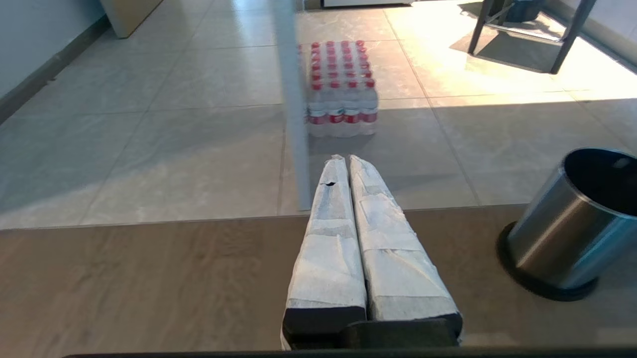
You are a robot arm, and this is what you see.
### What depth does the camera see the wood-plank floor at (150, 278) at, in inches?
Looks like 32.4 in.

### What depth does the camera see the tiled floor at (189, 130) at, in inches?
Looks like 49.5 in.

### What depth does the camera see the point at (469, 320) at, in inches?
Looks like 28.7 in.

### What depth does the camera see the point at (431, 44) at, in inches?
Looks like 68.2 in.

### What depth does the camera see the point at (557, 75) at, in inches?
Looks like 57.6 in.

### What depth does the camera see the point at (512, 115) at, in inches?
Looks like 49.8 in.

